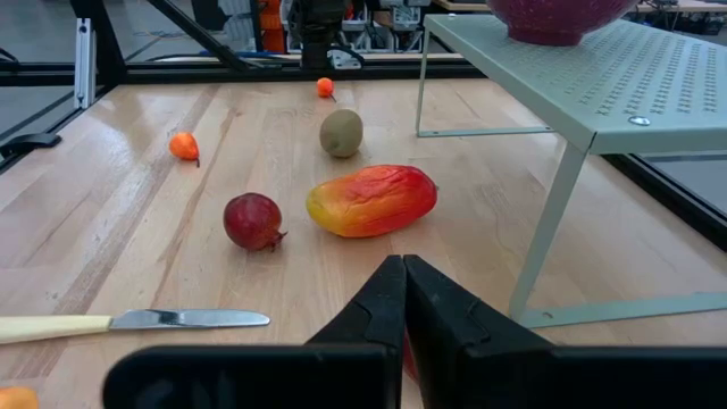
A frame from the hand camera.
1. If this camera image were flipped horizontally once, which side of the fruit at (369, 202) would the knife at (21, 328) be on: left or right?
right
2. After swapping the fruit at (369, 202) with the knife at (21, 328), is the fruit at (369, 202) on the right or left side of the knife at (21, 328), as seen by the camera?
left
